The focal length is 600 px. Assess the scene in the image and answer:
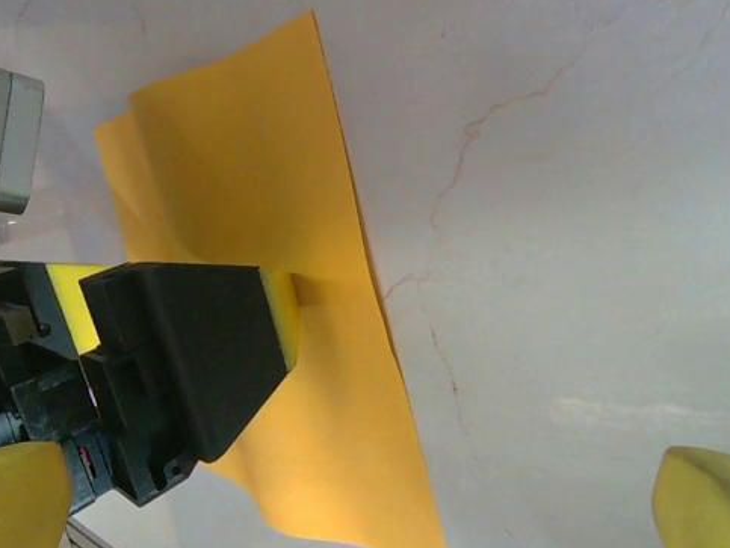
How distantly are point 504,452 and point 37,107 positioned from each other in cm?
17.9

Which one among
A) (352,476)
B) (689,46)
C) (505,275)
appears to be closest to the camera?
(689,46)

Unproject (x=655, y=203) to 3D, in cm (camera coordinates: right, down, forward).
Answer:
(5.9, -1.5, 12.1)

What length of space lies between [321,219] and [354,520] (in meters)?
0.127

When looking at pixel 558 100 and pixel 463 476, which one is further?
pixel 463 476

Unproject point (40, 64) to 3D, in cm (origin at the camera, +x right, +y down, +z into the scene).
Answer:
(-18.6, -12.0, 33.1)

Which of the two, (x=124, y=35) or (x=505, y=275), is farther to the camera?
(x=124, y=35)

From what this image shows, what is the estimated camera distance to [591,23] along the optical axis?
4.67 inches

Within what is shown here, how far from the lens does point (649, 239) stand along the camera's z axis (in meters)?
0.124

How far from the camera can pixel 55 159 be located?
0.361m

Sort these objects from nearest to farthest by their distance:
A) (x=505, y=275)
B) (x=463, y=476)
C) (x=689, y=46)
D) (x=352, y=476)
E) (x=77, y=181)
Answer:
1. (x=689, y=46)
2. (x=505, y=275)
3. (x=463, y=476)
4. (x=352, y=476)
5. (x=77, y=181)

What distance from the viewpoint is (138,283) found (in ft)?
0.522

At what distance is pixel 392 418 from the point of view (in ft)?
0.671

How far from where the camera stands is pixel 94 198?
1.095 feet

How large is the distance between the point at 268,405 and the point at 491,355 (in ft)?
0.428

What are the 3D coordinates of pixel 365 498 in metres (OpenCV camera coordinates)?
(0.000, 0.087, 0.232)

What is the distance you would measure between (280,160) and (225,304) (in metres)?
0.057

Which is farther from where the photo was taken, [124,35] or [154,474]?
[124,35]

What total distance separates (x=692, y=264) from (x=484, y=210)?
1.95 inches

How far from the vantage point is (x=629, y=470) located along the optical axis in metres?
0.145

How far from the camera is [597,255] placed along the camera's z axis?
0.438 feet

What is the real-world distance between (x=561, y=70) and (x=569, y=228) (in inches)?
1.38

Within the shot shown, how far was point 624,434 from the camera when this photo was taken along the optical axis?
14.3 centimetres
